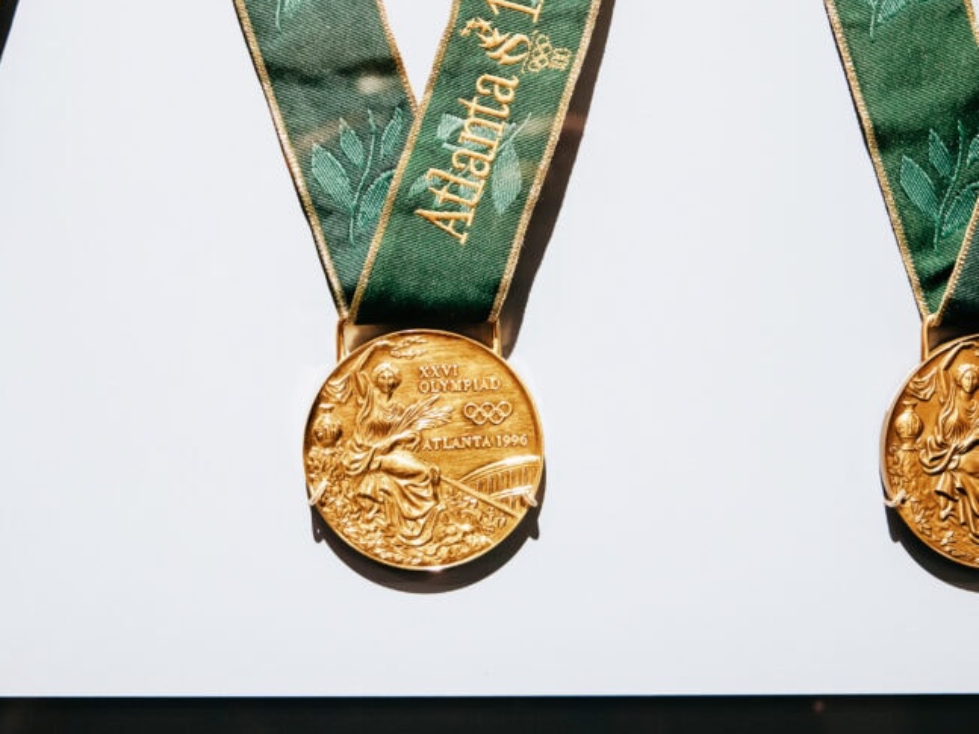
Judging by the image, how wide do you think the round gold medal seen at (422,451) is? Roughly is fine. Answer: about 70 mm
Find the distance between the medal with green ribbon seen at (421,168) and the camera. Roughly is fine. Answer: about 516 mm
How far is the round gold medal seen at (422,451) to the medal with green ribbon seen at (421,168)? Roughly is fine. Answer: about 83 mm
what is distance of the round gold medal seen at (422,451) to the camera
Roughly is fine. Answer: about 513 mm
